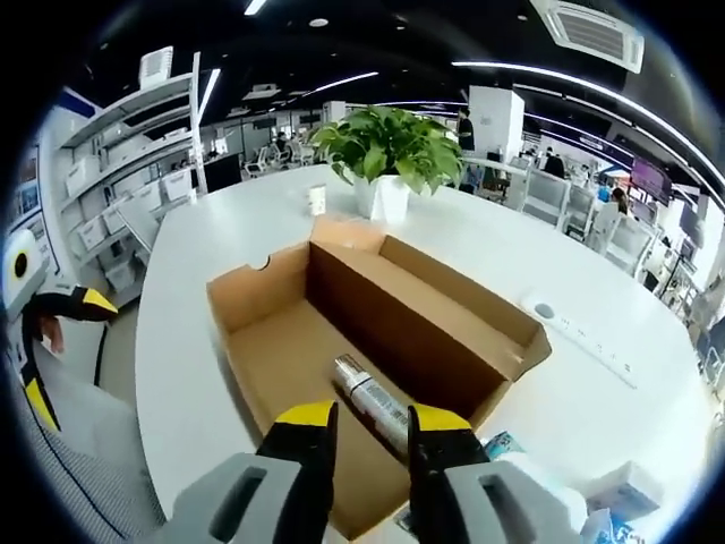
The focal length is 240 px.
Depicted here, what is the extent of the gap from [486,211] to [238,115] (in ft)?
22.358

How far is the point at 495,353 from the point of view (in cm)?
18.9

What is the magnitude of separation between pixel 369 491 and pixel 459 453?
150 mm

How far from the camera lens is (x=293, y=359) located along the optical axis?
26.4 cm

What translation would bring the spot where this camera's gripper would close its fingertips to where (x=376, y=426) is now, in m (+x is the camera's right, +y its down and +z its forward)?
(-0.009, 0.065, 0.066)

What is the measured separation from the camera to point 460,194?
3.017ft

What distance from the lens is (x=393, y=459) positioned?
17.8 centimetres

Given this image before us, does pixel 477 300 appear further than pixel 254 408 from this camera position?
Yes

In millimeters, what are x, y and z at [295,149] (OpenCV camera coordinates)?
(-1921, -3542, 4851)

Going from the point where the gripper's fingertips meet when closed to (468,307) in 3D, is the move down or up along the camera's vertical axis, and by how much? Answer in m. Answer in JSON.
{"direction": "up", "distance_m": 0.035}

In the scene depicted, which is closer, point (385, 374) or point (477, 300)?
point (385, 374)

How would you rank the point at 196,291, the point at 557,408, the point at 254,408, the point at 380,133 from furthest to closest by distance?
1. the point at 380,133
2. the point at 196,291
3. the point at 557,408
4. the point at 254,408

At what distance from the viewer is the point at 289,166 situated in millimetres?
4796

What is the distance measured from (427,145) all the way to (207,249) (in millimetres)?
599

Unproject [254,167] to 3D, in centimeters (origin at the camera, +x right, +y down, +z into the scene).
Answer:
(-258.9, -275.1, 419.8)

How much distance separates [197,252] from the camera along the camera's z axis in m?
0.495

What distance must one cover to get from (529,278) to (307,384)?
0.452m

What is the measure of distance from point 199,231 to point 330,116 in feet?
21.451

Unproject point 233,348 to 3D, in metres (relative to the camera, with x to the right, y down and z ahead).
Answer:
(-0.181, 0.071, 0.268)

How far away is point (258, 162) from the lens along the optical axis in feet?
13.563

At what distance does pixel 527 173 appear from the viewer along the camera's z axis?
169.8cm

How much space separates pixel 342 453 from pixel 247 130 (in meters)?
7.041

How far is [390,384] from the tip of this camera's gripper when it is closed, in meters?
0.124

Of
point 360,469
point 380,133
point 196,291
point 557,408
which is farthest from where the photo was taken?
point 380,133

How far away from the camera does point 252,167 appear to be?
13.637ft

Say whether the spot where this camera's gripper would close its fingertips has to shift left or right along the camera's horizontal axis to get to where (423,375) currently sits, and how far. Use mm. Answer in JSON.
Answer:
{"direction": "right", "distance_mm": 37}

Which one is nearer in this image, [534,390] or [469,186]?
[534,390]
